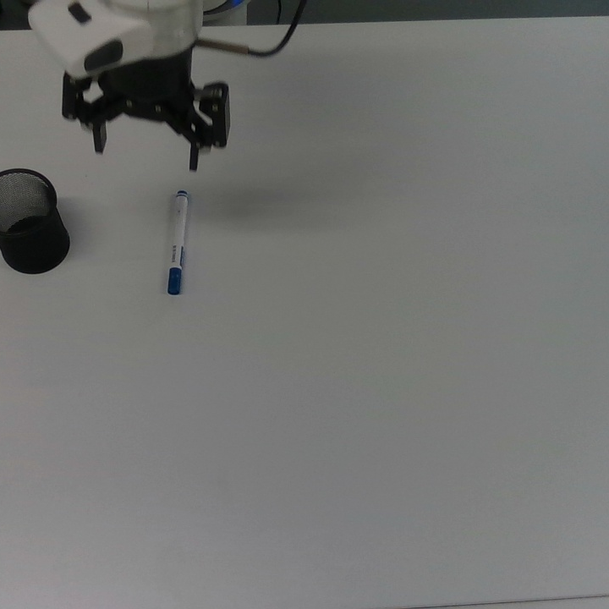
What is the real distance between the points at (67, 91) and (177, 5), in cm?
16.7
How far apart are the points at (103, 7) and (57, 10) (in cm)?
3.5
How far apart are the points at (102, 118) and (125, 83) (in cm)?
8.5
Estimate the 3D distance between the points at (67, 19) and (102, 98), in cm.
14.7
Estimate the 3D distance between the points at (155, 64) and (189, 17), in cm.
5.0
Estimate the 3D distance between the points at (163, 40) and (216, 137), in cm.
13.7
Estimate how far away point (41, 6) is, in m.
0.544
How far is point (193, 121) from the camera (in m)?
0.700
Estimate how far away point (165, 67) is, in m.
0.596
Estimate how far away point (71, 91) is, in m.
0.660
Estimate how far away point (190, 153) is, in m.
0.713
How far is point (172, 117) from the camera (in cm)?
66.3
